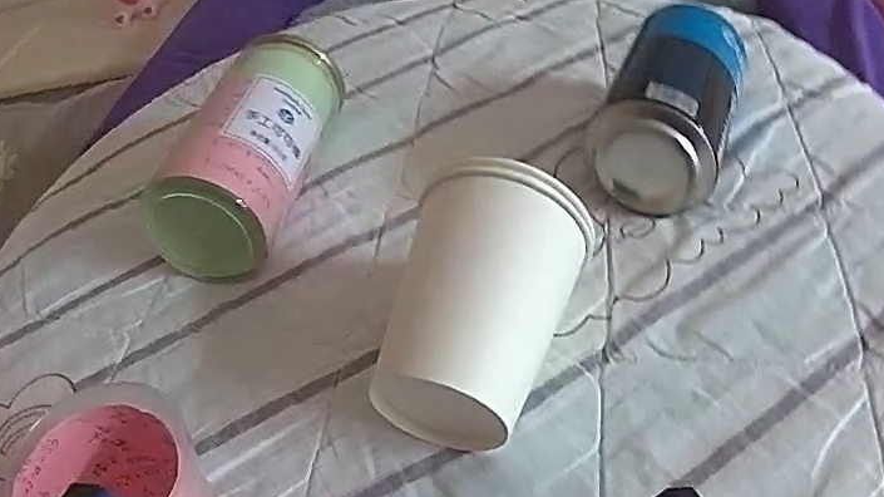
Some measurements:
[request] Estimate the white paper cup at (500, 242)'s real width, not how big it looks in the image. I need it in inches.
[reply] 2.3
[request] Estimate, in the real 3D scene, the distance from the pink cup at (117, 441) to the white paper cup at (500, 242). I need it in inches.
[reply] 6.0
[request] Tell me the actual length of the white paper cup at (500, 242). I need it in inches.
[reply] 4.3
